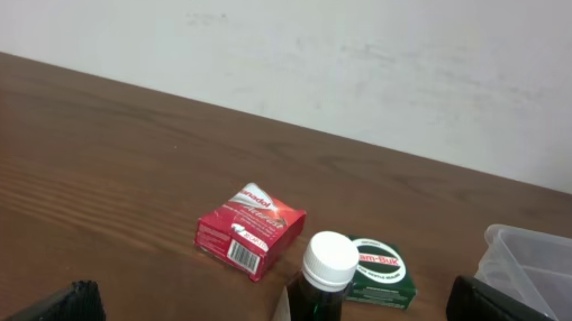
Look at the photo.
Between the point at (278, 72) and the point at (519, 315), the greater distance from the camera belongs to the point at (278, 72).
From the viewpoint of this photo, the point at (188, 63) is 59.3 centimetres away.
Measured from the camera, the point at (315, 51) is 56.5 centimetres away.
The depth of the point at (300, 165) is 51.2 centimetres.
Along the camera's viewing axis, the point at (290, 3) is 53.6 centimetres out.
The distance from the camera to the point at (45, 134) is 43.3 centimetres.
